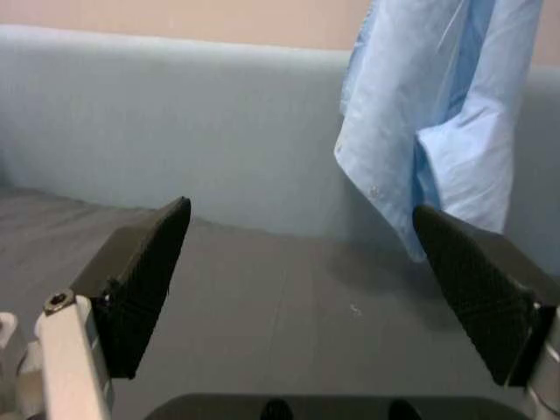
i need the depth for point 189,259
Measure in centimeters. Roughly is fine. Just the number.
59
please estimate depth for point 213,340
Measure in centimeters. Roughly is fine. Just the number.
41
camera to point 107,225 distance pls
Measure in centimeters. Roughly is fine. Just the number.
71
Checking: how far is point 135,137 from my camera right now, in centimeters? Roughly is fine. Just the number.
78
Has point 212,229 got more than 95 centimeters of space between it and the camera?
no
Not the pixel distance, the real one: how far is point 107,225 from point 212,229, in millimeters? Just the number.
264
